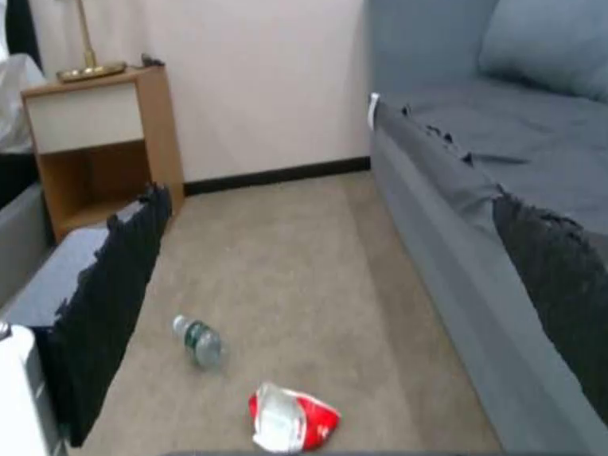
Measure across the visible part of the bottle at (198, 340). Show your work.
Real span ≈ 6.4 cm
Edges: (187, 348), (213, 330)
Span in the image = √((213 − 187)² + (348 − 330)²) = 32 px
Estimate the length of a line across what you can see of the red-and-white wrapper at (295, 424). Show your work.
Real span ≈ 14.4 cm
Edges: (249, 410), (328, 435)
Span in the image = √((328 − 249)² + (435 − 410)²) = 83 px
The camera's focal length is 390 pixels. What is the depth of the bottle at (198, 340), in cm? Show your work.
Depth = focal length × real span / span in the image = 390 × 6.4 / 32 = 78.0 cm
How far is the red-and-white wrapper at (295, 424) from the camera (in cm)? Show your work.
Depth = focal length × real span / span in the image = 390 × 14.4 / 83 = 67.7 cm
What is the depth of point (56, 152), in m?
1.41
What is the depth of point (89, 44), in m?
1.37
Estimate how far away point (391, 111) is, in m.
1.10
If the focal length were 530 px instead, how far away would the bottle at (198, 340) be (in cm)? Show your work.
Depth = focal length × real span / span in the image = 530 × 6.4 / 32 = 106.0 cm
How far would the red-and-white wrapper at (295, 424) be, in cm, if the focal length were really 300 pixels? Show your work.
Depth = focal length × real span / span in the image = 300 × 14.4 / 83 = 52.0 cm
